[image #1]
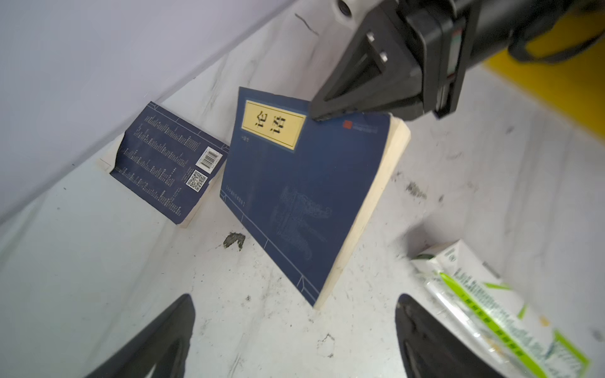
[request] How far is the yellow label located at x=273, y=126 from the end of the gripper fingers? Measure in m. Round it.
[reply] 0.15 metres
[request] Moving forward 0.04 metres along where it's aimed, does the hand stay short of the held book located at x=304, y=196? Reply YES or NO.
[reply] YES
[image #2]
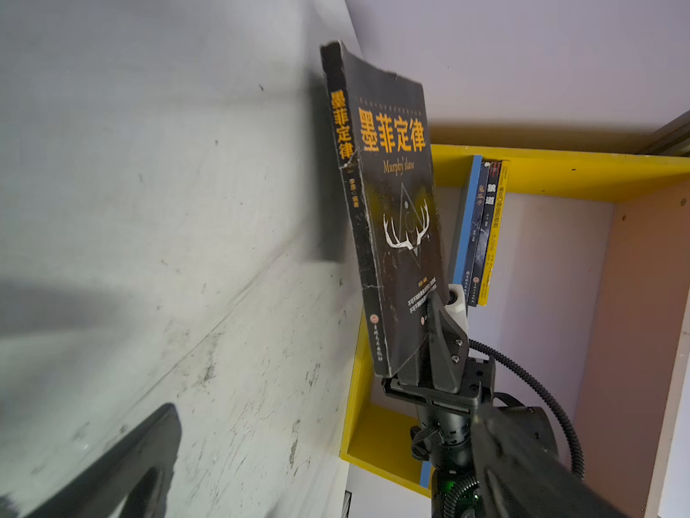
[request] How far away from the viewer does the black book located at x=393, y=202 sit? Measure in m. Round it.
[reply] 0.23 metres
